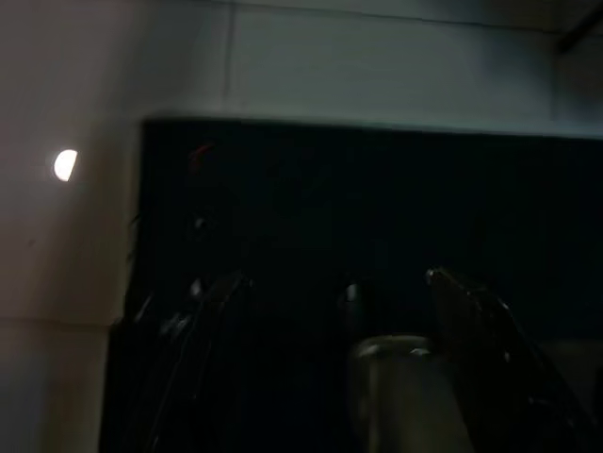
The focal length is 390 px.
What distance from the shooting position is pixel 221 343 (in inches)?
3.13

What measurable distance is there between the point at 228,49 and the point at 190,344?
2.411 ft

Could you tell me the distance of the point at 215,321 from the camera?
82 millimetres

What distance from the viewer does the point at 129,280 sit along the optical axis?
2.150ft

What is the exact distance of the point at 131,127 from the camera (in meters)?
0.693

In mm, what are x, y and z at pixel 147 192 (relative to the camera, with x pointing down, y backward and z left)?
(-55, -662, 272)

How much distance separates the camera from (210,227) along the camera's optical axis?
668mm

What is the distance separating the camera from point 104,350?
2.174 feet

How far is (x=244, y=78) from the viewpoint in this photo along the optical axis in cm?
70.5

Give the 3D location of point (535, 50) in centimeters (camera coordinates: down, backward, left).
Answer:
(-37.4, -81.6, -49.6)

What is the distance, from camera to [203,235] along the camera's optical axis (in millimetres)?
668

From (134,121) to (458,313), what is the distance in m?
0.725

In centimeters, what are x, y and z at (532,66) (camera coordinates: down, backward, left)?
(-33.8, -81.1, -48.8)

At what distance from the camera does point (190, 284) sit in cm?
64.8
